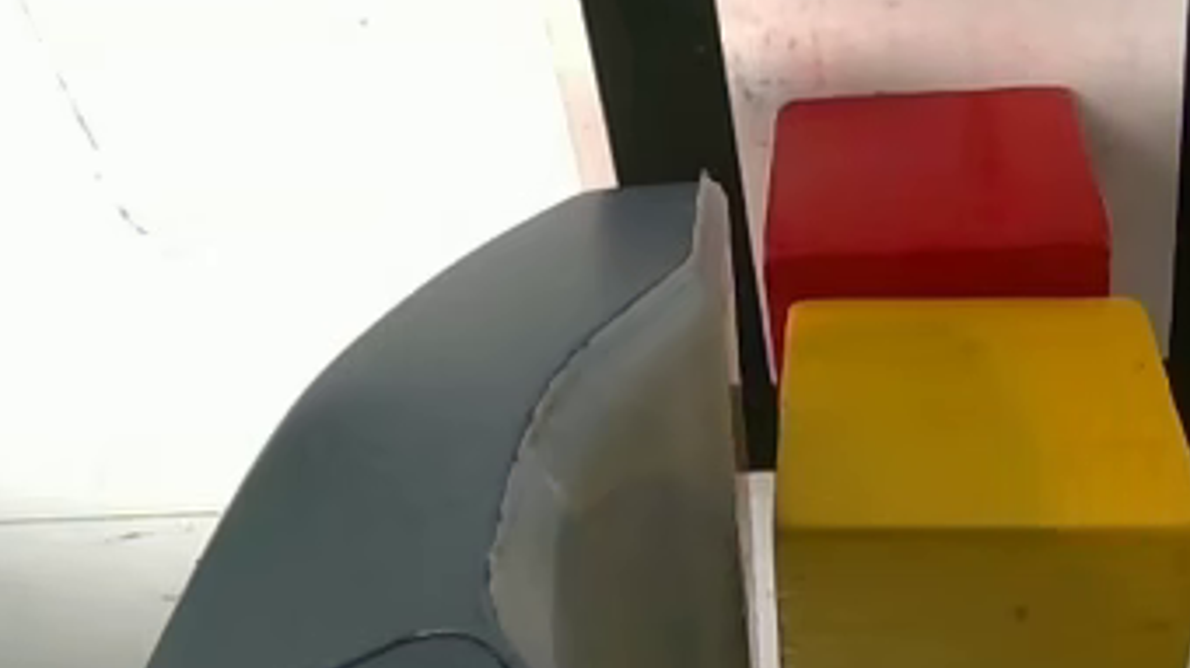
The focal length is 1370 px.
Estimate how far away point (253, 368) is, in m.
0.226
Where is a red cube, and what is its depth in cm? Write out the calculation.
Location: (939, 201)
Endpoints: (763, 243), (1089, 163)
Span in the image = √((1089 − 763)² + (243 − 163)²) = 336 px
True span ≈ 4.2 cm
Depth = focal length × true span / span in the image = 1370 × 4.2 / 336 = 17.1 cm
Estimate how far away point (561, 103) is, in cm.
19.3
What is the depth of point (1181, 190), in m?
0.192
